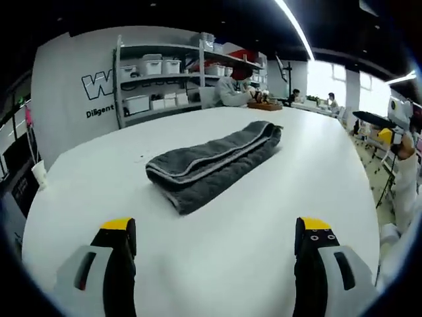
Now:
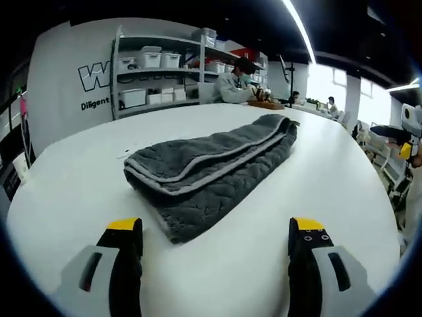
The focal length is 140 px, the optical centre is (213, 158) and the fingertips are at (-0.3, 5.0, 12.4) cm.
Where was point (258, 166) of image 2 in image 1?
[240, 165]
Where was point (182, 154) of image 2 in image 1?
[185, 158]
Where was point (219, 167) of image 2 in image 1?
[210, 166]
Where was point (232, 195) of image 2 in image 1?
[219, 184]
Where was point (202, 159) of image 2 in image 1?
[199, 161]
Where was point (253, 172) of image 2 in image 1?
[235, 169]
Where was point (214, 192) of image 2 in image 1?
[206, 182]
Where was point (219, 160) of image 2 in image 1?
[211, 161]
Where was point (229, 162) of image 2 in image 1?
[217, 162]
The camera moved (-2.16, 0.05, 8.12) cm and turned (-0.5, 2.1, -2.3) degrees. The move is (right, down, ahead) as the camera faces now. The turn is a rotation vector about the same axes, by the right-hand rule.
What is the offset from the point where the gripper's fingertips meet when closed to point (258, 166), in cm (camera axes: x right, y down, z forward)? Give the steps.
In image 1: (240, 165)
Lens distortion: small
Corrected for the turn = (240, 165) rotated by (0.5, -2.1, 2.3) degrees = (234, 165)
Parallax in x = 234 − 258 = -24 px
Pixels from centre = 234 − 213 = 21 px
Depth = (focal length × move right − pixels from centre × move ahead) / parallax = (140 × (-2.16) − 21 × 8.12) / (-24) = (-302.4 − 170.52) / (-24) = -472.92 / (-24) = 19.7 cm
Right of the camera ≈ 6.6 cm
Down from the camera ≈ 1.2 cm
From the fingertips = (right, down, depth) − fingertips = (6.6, 1.2, 19.7) − (-0.3, 5.0, 12.4) = (6.9, -3.8, 7.3) cm
Is that point where the fingertips would close? no
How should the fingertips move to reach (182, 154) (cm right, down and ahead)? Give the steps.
In image 1: (185, 158)
Lens distortion: small
Corrected for the turn = (185, 158) rotated by (0.5, -2.1, 2.3) degrees = (180, 156)
Parallax in x = 180 − 182 = -2 px, too small to triangulate
Estimated depth ≈ 16.6 cm
Right of the camera = (x − centre x) × depth / focal length = (182 − 213) × 16.6 / 140 = -3.7 cm
Down from the camera = (y − centre y) × depth / focal length = (154 − 158) × 16.6 / 140 = -0.5 cm
From the fingertips = (right, down, depth) − fingertips = (-3.7, -0.5, 16.6) − (-0.3, 5.0, 12.4) = (-3.4, -5.5, 4.2) cm
Is that point where the fingertips would close? no
